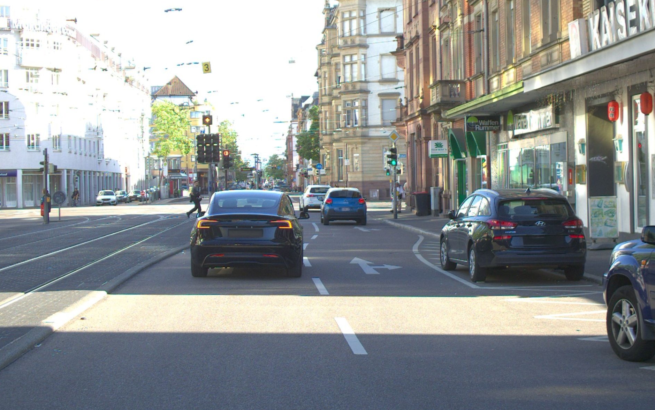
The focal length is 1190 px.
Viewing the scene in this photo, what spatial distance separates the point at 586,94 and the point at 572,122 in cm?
136

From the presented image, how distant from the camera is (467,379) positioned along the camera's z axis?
967 cm

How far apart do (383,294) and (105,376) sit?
7815 millimetres

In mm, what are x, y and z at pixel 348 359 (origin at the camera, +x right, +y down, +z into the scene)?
(186, 1379, 10731)

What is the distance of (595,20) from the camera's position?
24837 mm

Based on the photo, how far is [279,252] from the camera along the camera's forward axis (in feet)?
61.3

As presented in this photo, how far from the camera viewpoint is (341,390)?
9123 millimetres

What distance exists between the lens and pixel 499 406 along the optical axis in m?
8.57

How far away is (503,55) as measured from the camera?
132 ft

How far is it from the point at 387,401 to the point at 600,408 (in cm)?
153

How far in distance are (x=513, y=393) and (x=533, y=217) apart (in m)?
10.0

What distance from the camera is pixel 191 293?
1714 centimetres

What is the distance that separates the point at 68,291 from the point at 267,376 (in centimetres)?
766

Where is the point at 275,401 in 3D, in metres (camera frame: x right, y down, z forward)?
(-0.37, 1.39, 8.53)

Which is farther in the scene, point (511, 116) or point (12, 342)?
point (511, 116)

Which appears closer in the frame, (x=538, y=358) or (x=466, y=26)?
(x=538, y=358)

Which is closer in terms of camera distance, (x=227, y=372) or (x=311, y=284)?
(x=227, y=372)

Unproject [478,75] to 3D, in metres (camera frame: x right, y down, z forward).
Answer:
(5.66, -4.82, 44.90)

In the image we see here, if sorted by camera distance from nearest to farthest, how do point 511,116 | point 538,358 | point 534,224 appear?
point 538,358
point 534,224
point 511,116

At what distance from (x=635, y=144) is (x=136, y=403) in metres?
18.8

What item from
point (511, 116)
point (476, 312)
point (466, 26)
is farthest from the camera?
point (466, 26)

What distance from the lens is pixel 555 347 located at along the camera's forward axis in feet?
38.6

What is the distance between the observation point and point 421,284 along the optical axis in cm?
1895
